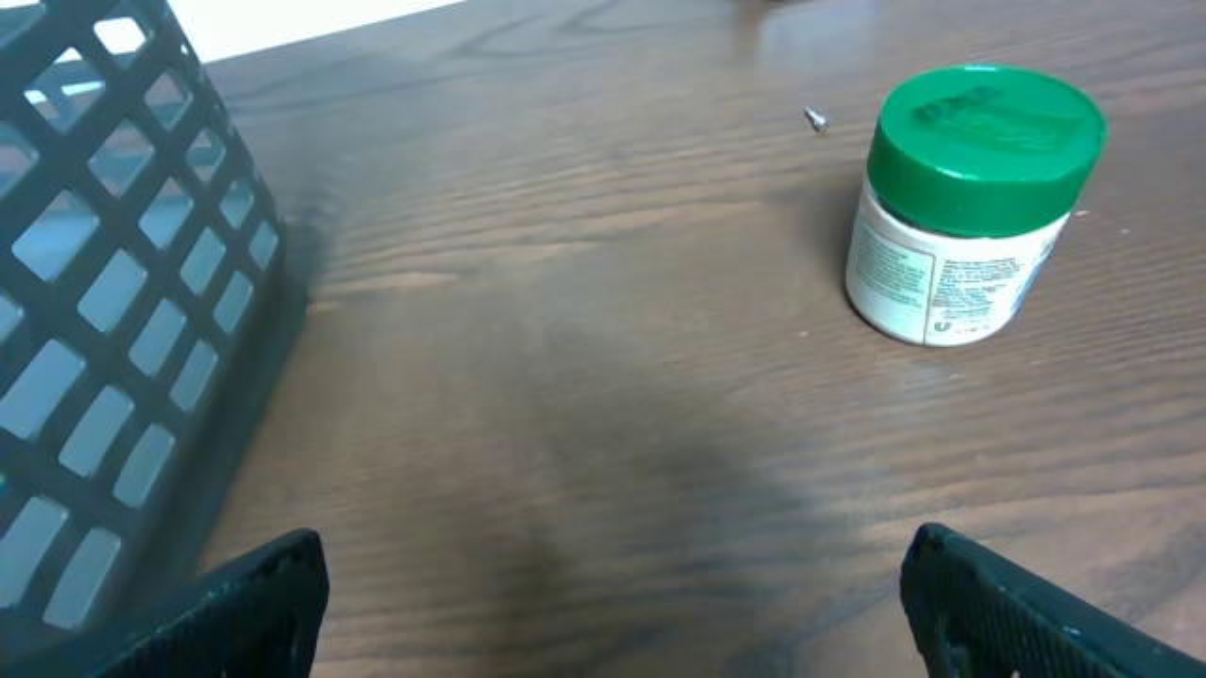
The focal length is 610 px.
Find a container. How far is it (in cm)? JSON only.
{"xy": [990, 130], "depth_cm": 19.3}
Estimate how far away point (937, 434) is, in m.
0.220
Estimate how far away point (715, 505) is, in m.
0.216
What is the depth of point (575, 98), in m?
0.394
